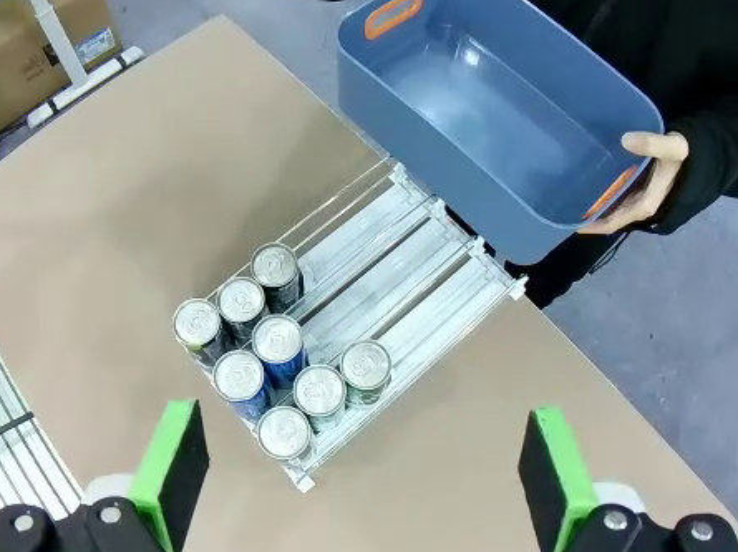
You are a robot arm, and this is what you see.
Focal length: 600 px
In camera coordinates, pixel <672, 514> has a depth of 66.6 cm.
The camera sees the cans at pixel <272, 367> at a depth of 58.9 cm.
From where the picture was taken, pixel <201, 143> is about 83.7 cm away.
